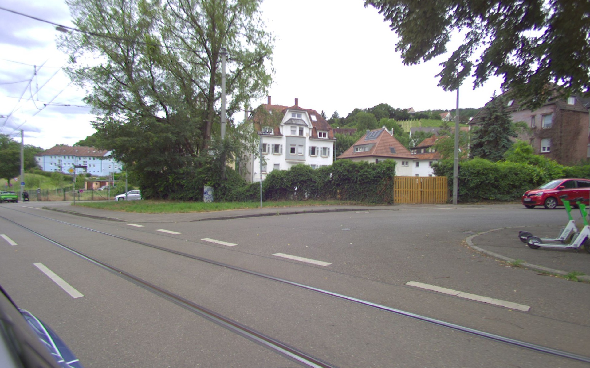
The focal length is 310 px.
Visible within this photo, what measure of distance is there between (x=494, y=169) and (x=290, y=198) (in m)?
12.9

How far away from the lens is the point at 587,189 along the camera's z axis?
15.3 metres

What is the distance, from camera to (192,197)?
22.5m

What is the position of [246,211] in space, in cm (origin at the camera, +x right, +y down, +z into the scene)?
(-234, 145, 1623)

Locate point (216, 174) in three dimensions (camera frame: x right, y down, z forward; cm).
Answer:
(-513, -59, 2123)

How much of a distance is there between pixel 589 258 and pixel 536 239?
0.95 meters

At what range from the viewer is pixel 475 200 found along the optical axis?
1922 centimetres

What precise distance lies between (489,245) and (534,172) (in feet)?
52.4

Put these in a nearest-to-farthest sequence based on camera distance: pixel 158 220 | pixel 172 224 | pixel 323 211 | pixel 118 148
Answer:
pixel 172 224 → pixel 158 220 → pixel 323 211 → pixel 118 148

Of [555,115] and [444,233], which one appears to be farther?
[555,115]

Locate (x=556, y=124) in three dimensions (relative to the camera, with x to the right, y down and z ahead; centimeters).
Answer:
(3325, -714, 3833)

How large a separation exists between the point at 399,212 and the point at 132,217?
530 inches

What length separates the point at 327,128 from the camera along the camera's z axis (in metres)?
54.0

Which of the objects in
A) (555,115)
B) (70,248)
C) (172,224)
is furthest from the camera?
(555,115)

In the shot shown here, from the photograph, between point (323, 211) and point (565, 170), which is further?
point (565, 170)

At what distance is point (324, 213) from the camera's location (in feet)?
54.4

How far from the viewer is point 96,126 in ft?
70.8

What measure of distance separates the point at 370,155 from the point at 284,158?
16812 mm

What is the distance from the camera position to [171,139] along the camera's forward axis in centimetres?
2061

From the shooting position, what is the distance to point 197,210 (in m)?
15.8

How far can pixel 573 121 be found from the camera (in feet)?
126

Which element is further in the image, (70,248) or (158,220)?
(158,220)

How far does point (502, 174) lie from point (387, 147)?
133ft
